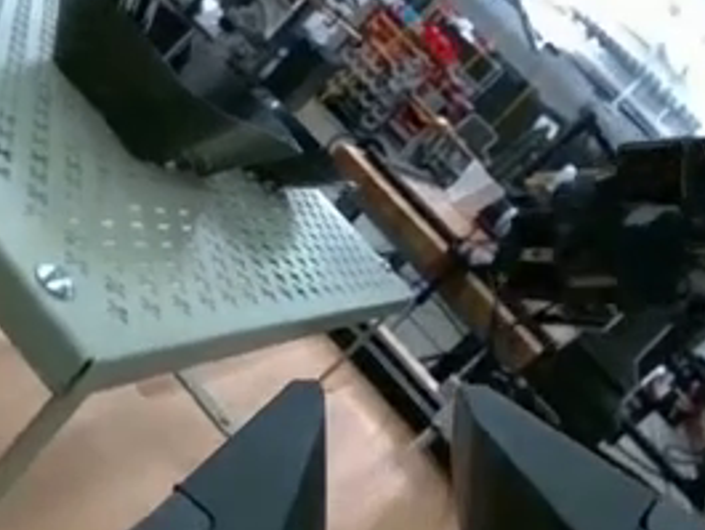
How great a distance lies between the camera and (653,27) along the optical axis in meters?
4.24

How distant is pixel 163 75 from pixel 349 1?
4.48m

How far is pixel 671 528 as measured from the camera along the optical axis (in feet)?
0.23

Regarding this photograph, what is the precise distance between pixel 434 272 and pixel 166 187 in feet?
4.99

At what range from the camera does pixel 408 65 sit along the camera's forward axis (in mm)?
4438

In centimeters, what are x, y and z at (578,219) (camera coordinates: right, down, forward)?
(13.6, -2.7, 52.6)

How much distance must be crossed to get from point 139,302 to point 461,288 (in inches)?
62.31

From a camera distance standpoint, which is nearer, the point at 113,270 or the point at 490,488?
the point at 490,488

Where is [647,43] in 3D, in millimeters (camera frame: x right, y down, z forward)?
(1437, -1078, 4260)

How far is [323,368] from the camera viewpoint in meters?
0.71

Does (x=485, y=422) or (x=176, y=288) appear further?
(x=176, y=288)

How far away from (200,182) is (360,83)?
14.025 ft

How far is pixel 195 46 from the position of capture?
1.205 ft

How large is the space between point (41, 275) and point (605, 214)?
0.40 meters

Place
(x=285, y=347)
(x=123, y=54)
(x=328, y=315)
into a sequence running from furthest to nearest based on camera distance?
(x=285, y=347) > (x=328, y=315) > (x=123, y=54)

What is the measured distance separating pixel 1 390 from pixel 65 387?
0.22 m

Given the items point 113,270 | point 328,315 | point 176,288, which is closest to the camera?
point 113,270

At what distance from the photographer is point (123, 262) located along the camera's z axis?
8.65 inches

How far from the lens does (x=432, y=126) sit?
4.40 m

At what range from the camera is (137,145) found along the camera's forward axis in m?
0.29

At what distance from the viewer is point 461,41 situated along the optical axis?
4.36 m

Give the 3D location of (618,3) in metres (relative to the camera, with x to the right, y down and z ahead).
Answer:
(1.299, -1.277, 4.272)
